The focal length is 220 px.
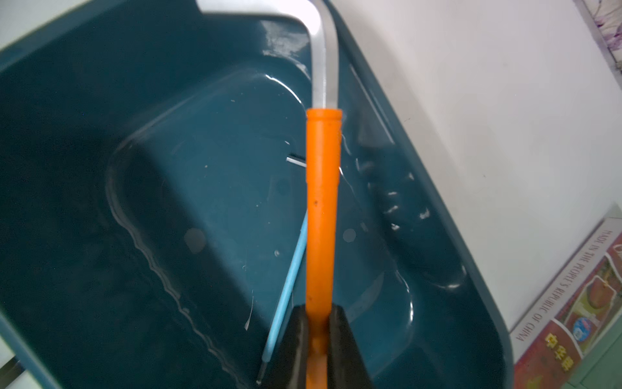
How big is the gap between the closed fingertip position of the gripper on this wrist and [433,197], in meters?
0.081

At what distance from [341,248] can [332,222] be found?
0.093 m

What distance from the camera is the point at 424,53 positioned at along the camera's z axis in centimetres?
17.3

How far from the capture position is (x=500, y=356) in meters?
0.113

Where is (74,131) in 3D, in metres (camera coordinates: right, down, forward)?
(-0.109, -0.027, 0.100)

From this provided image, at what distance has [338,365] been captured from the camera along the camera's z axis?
0.211 ft

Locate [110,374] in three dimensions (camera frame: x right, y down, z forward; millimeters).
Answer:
(-83, 70, 91)

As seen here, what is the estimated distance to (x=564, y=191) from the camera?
19.8 cm

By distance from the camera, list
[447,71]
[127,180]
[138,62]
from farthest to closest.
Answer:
1. [447,71]
2. [127,180]
3. [138,62]

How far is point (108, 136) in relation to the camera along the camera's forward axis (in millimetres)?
118

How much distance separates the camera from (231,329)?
151mm

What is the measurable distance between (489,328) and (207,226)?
0.568 ft

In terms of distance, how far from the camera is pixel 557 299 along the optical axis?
0.617ft

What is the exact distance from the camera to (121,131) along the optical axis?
123 mm

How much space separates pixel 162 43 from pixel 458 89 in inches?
8.08

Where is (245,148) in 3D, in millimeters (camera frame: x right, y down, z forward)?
(-45, -29, 149)

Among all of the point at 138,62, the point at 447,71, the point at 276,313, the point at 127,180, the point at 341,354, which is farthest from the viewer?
the point at 447,71

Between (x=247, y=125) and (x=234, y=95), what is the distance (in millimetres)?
20

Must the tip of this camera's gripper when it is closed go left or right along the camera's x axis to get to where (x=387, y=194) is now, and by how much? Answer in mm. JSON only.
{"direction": "right", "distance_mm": 50}

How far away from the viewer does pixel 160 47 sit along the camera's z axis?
100mm

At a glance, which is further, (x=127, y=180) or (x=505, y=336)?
(x=127, y=180)

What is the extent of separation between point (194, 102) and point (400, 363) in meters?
0.226

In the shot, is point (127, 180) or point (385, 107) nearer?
point (385, 107)

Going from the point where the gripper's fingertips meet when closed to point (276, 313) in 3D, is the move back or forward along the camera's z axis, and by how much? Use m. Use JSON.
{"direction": "forward", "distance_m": 0.060}

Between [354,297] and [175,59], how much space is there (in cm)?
17.9

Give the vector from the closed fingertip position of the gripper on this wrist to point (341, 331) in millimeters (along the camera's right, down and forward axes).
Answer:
(10, -6, -19)
